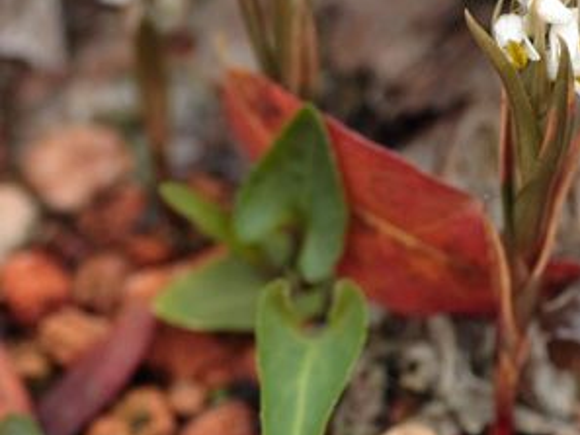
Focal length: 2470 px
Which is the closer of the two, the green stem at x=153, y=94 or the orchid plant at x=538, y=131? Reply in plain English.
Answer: Measured from the camera, the closer of the green stem at x=153, y=94 and the orchid plant at x=538, y=131 is the orchid plant.
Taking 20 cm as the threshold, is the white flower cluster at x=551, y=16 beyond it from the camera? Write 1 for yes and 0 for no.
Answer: 1
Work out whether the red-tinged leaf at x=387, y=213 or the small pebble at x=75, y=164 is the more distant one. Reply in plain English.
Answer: Of the red-tinged leaf at x=387, y=213 and the small pebble at x=75, y=164, the more remote from the camera is the small pebble.
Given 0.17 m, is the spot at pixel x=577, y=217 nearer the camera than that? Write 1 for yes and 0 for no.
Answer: 0
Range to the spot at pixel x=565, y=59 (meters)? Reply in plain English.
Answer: In this image, the depth of the spot at pixel x=565, y=59 is roughly 0.297 m.
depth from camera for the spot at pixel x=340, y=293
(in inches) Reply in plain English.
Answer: Looking through the camera, the spot at pixel x=340, y=293 is about 13.0 in away.
